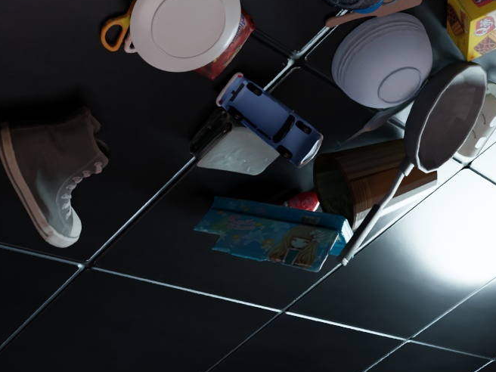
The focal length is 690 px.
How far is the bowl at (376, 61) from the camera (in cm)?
98.9
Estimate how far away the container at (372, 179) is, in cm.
113.1
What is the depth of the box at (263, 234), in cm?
106.7
